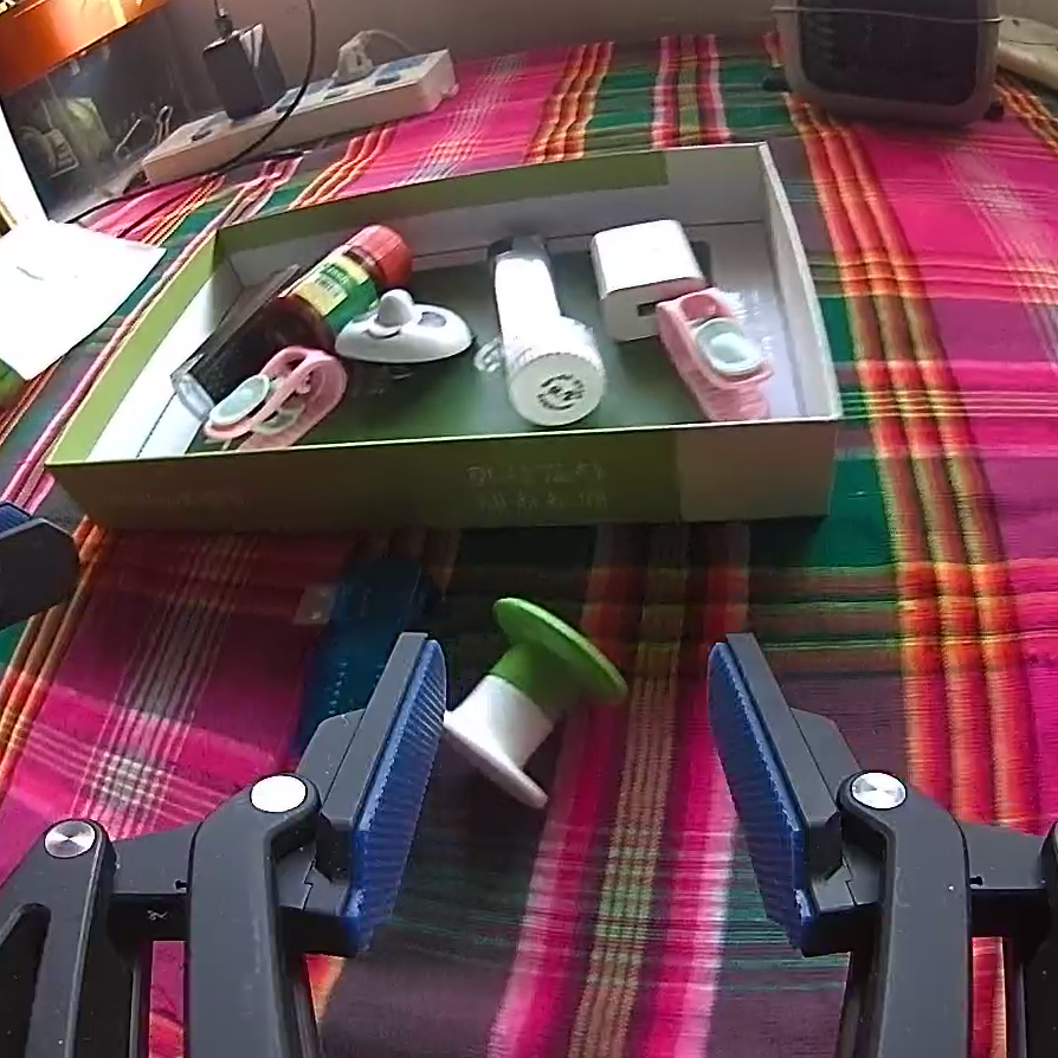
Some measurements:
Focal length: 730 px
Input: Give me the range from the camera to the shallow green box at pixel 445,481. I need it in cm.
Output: 18.0 cm
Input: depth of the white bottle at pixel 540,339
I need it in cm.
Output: 20.1 cm
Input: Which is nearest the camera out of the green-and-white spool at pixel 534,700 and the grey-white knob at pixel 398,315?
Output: the green-and-white spool
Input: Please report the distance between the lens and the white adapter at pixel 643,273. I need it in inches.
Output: 8.8 in
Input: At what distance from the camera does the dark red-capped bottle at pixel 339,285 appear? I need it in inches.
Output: 9.5 in
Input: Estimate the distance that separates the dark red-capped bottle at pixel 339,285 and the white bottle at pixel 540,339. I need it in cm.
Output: 8.8 cm
